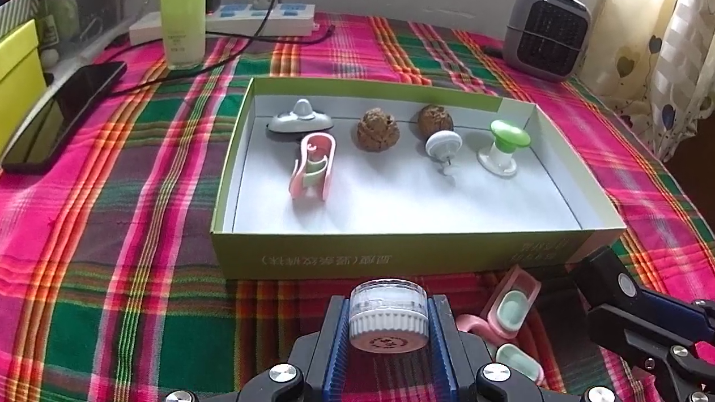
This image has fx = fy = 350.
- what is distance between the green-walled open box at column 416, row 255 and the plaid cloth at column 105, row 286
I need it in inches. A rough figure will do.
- Best guess: 7 inches.
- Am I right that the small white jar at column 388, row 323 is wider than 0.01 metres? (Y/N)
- Y
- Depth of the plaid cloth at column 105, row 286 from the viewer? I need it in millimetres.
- That's 137 millimetres.
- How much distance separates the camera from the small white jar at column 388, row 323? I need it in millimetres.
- Its depth is about 104 millimetres.
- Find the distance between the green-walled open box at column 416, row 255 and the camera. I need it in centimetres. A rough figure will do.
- Its depth is about 16 centimetres.
